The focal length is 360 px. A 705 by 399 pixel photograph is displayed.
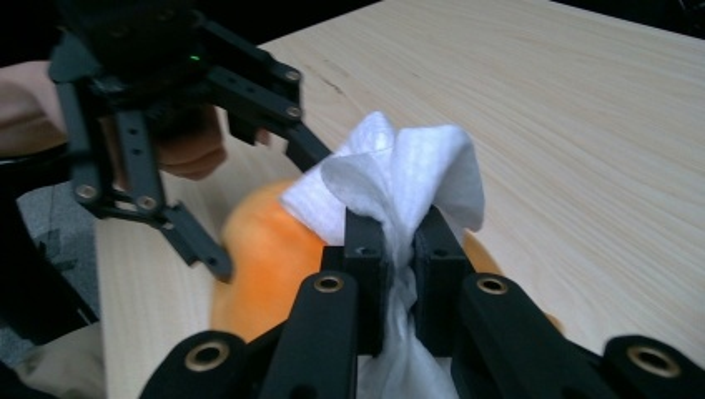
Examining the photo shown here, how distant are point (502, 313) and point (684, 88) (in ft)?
1.30

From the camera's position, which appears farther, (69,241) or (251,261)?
(69,241)

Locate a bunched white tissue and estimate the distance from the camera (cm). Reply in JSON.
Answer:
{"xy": [396, 175], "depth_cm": 9.4}

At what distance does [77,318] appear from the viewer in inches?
17.78

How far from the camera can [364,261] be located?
0.245ft

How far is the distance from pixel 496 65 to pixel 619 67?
4.60 inches

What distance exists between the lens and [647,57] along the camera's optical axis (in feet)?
1.20

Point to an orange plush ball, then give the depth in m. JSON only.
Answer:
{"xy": [265, 250], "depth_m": 0.111}

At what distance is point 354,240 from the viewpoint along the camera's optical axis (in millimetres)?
81

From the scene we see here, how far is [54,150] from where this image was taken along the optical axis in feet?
0.84

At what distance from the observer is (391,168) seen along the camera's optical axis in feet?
0.31

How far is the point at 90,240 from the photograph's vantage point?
126.1 cm

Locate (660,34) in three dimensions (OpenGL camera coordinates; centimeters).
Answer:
(33.8, 18.1, -39.4)

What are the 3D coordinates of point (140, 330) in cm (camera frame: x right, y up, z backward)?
(-13.5, -8.4, -22.9)

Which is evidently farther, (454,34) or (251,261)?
(454,34)

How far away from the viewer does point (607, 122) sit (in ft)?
1.00

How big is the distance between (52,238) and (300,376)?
1.65 meters

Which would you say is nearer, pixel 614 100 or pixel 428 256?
pixel 428 256

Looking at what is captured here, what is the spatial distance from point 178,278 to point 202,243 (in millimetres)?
135
